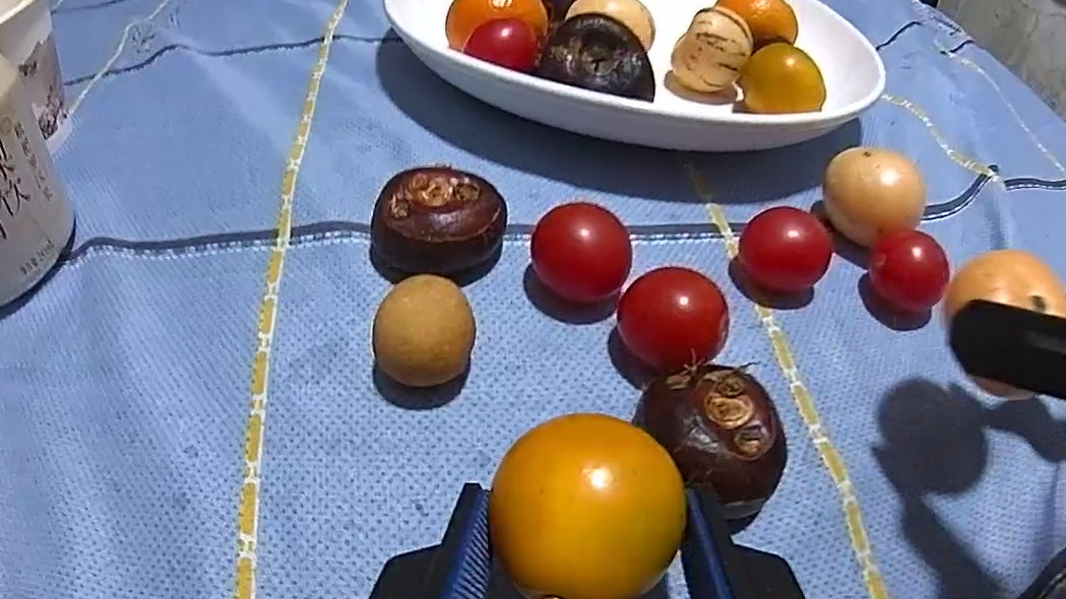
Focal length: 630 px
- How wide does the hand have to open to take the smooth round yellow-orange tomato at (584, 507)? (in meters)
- Approx. 0.037 m.
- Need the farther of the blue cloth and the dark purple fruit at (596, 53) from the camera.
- The dark purple fruit.
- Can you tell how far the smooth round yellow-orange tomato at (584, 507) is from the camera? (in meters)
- Approx. 0.104 m.
